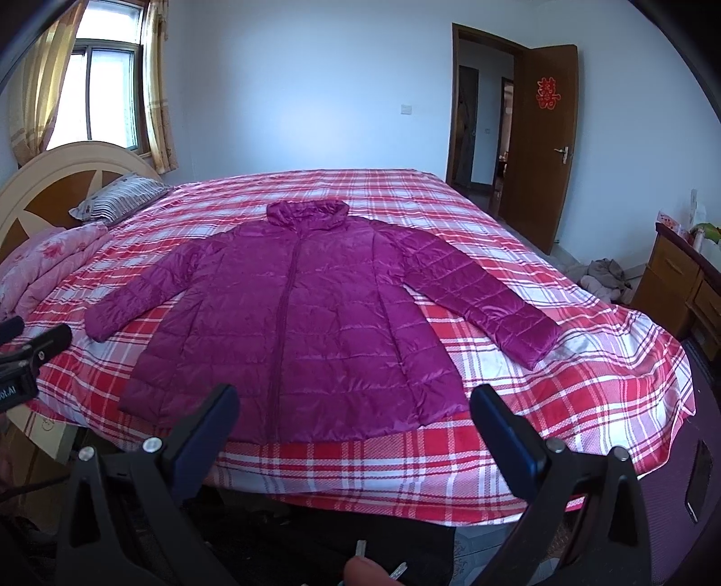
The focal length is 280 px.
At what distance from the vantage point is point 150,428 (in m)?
0.258

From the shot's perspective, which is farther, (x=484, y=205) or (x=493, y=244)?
(x=484, y=205)

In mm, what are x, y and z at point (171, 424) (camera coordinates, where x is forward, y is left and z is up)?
(257, 214, -138)

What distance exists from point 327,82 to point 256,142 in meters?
0.820

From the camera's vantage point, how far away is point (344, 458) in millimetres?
266

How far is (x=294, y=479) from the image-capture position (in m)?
0.259

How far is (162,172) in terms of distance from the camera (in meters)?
1.499

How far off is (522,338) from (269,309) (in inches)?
14.06

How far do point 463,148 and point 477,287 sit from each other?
407.4cm

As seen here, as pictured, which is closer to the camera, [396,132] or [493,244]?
[493,244]

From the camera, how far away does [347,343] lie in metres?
0.339

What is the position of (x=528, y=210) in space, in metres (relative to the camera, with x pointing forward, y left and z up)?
(2.134, -1.681, 0.932)

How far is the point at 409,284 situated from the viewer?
452 mm

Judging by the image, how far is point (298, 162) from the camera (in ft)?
7.163

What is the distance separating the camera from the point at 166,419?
260 mm

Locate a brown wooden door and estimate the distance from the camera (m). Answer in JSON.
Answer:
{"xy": [548, 144], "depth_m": 1.612}

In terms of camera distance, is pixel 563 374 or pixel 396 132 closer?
pixel 563 374

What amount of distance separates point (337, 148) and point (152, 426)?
243.4 cm
